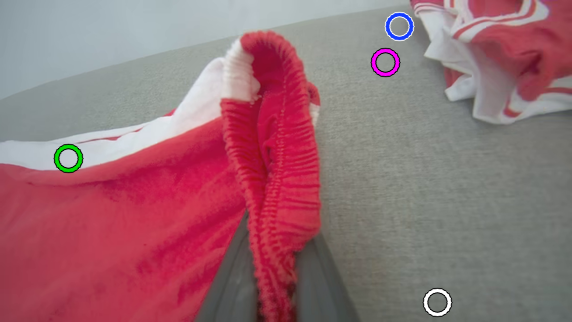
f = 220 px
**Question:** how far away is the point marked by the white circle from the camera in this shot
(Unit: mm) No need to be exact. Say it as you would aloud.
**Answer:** Ninety-five millimetres.

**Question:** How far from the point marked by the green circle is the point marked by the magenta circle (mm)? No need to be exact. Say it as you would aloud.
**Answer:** Two hundred sixty-five millimetres.

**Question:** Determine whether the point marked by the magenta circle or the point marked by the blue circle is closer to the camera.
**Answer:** The point marked by the magenta circle.

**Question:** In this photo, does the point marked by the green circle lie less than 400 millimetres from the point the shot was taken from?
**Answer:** Yes.

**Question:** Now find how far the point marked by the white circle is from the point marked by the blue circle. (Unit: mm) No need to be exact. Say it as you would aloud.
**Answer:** Two hundred fifty-two millimetres.

